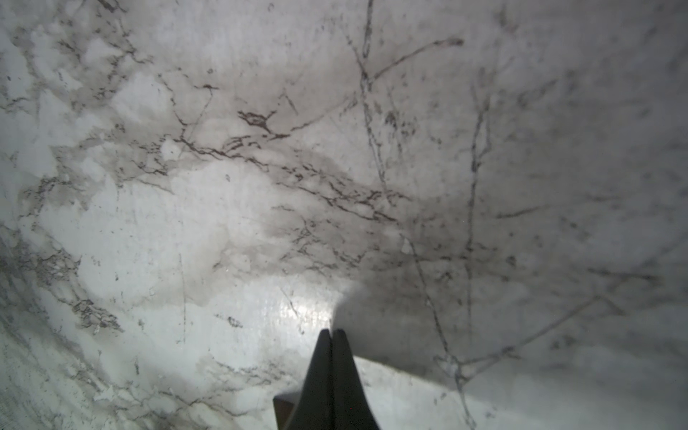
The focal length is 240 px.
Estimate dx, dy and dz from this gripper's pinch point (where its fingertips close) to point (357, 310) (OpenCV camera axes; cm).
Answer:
(1.0, -1.4, -0.3)

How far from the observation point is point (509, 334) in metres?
0.073

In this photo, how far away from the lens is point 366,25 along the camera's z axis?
0.072 m

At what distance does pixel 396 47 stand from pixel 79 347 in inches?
12.25

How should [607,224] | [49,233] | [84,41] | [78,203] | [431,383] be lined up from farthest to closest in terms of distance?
[49,233], [78,203], [84,41], [431,383], [607,224]

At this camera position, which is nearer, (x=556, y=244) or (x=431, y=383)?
(x=556, y=244)

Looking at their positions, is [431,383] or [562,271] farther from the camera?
[431,383]

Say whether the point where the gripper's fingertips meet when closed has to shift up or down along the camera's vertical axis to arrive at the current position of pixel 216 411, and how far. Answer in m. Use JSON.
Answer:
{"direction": "down", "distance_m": 0.063}

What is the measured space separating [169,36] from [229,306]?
0.117 metres

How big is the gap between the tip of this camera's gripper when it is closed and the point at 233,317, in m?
0.055

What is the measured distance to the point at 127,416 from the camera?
19.3 cm

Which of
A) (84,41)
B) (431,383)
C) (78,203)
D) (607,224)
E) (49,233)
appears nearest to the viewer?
(607,224)

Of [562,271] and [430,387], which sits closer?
[562,271]

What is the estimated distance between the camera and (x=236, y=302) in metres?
0.117

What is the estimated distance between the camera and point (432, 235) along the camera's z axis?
0.076 meters

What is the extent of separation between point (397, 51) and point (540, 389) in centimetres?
10.3

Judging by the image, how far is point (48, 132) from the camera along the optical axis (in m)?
0.156

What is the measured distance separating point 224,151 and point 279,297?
0.064m

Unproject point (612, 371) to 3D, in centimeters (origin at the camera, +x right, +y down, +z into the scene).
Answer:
(7.5, 4.1, 6.5)

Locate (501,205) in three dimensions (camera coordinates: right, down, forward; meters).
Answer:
(0.047, -0.001, 0.067)

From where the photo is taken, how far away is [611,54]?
54 mm

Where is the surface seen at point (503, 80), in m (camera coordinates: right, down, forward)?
(0.044, -0.031, 0.062)

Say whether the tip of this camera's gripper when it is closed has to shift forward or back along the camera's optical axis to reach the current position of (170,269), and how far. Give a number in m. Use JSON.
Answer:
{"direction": "forward", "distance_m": 0.038}

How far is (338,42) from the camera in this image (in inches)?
2.99

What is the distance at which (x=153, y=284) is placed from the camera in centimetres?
14.2

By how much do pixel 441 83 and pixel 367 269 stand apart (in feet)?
0.196

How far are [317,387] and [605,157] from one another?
0.090m
